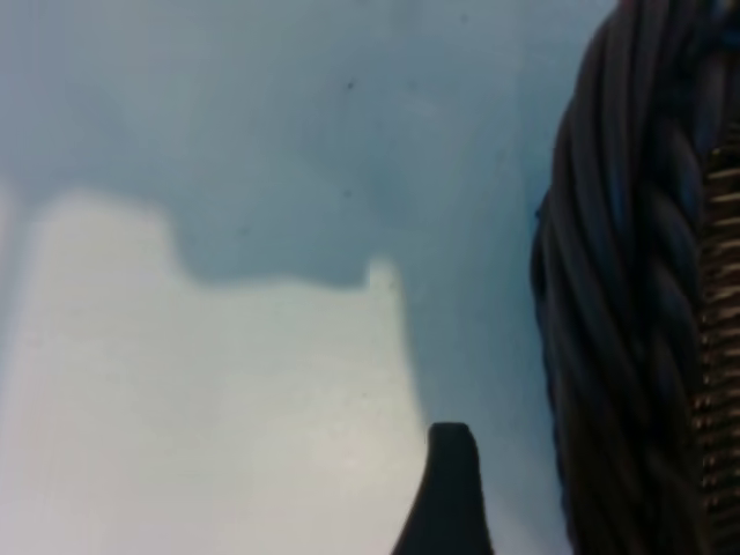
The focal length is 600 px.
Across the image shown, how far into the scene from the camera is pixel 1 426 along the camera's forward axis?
15.5 centimetres

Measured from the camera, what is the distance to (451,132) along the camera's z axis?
16.4 centimetres

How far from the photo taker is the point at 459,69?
6.37 inches
